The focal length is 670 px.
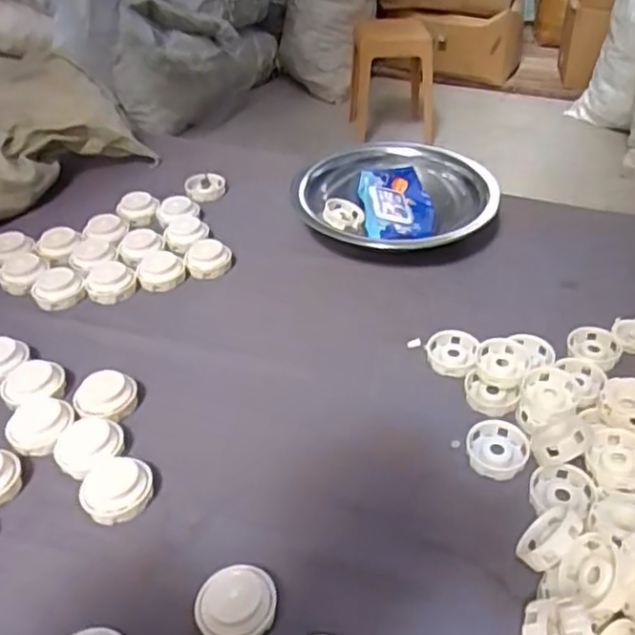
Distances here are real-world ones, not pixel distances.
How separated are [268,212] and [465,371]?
42.8cm

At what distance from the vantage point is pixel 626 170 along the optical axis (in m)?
2.292

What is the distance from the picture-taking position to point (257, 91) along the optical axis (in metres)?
2.765

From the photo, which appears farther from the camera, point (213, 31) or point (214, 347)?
point (213, 31)

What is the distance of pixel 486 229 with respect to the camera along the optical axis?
0.880 metres

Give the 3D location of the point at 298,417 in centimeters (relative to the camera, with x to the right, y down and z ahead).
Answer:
(-1.8, 10.5, 72.0)

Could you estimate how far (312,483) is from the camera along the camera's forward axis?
0.649 meters

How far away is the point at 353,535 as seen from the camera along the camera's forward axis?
60.4 cm

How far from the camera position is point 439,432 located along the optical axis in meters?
0.680

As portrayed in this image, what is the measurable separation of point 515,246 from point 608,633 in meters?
0.583

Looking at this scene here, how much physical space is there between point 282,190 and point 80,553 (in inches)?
23.74

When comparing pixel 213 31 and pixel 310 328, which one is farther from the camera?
pixel 213 31

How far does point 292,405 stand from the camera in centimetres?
73.4

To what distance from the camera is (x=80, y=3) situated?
7.319ft

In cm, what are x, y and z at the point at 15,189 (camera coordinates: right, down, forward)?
(-41.5, -17.9, 97.0)

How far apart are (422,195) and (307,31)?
1670 mm

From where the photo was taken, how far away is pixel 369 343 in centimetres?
76.7

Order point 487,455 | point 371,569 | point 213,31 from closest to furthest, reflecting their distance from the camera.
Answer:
1. point 371,569
2. point 487,455
3. point 213,31

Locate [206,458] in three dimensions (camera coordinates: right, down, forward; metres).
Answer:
(-0.106, 0.137, 0.681)

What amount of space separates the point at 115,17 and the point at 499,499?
2071 millimetres

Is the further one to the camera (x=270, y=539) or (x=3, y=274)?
(x=3, y=274)

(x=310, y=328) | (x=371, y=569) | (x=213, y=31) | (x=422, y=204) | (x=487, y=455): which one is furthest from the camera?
(x=213, y=31)

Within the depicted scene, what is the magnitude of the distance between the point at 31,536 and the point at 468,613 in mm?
377
